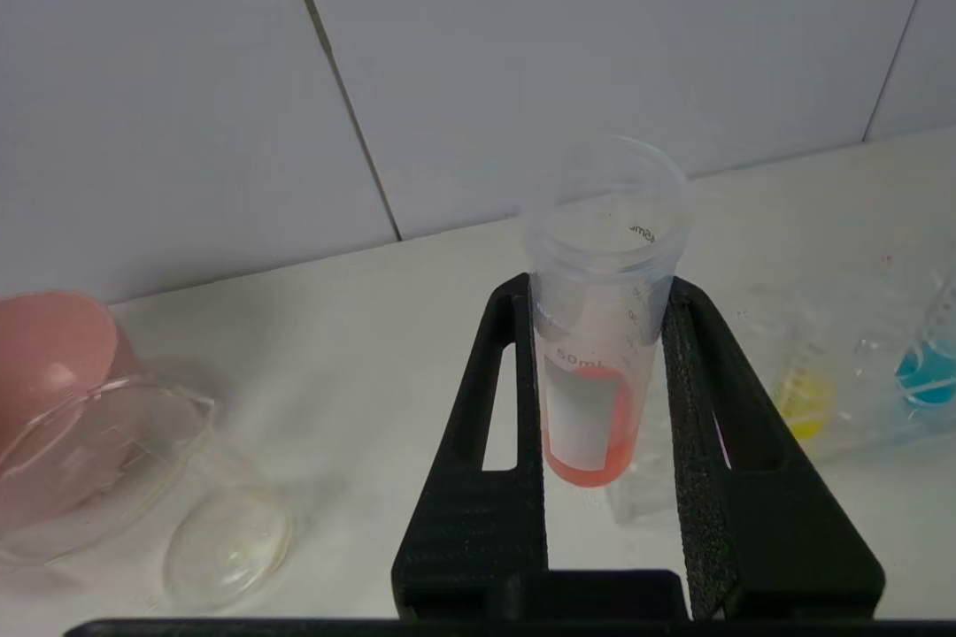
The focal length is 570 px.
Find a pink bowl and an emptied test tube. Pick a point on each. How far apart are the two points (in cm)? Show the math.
Pink bowl: pixel (60, 350), depth: about 36.0 cm
Emptied test tube: pixel (587, 288), depth: about 10.4 cm
Gap across the image: about 31.9 cm
Depth gap = 36.0 - 10.4 = 25.6 cm
Total distance = sqrt(gap across the image^2 + depth gap^2) = sqrt(31.9^2 + 25.6^2) = 40.9 cm
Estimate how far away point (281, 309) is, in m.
0.419
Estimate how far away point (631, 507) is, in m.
0.302
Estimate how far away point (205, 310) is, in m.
0.425
